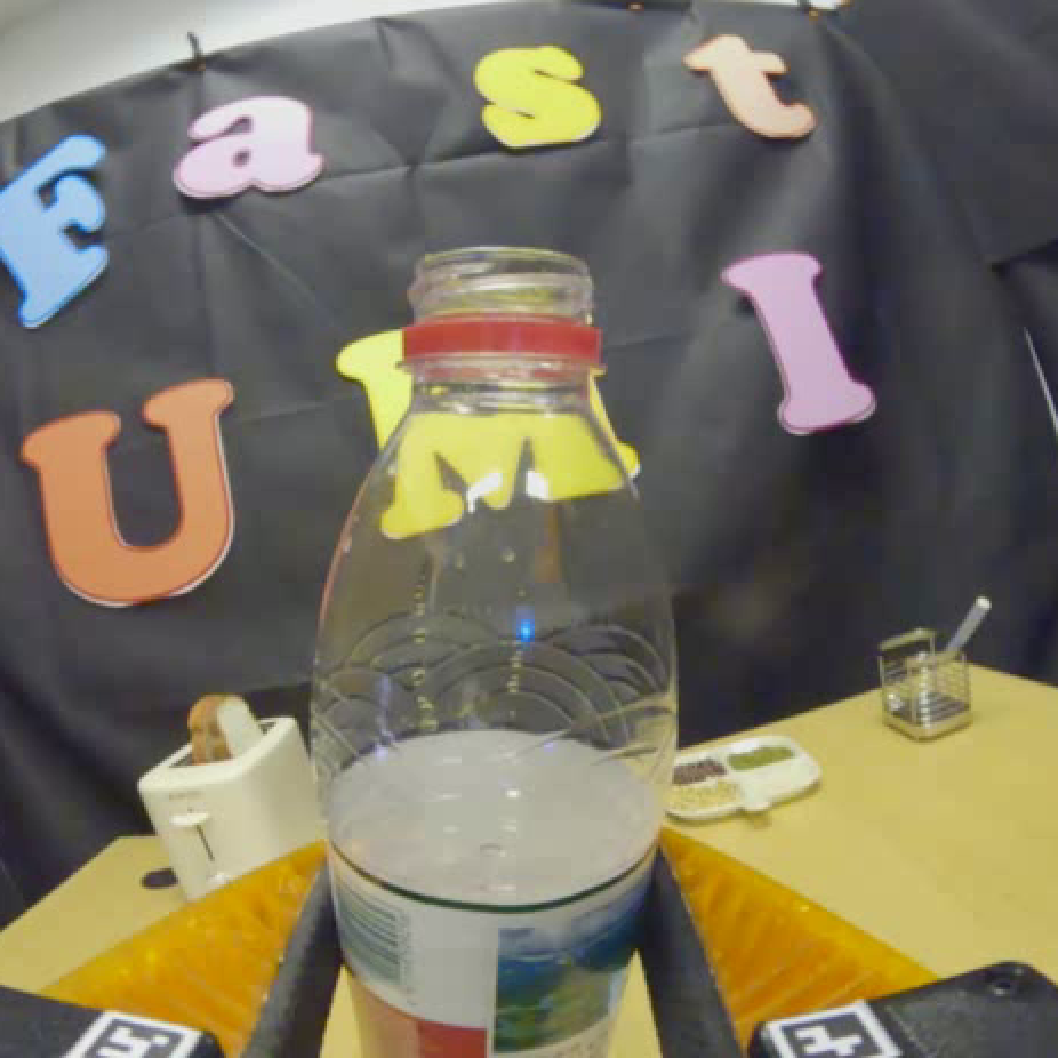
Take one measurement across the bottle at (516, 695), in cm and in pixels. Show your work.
Actual size ≈ 5.4 cm
Opposite edges: (314, 695), (675, 695)
Apparent size = 675 - 314 = 361 px
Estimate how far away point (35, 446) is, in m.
0.739
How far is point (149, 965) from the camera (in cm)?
8.9
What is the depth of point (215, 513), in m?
0.757
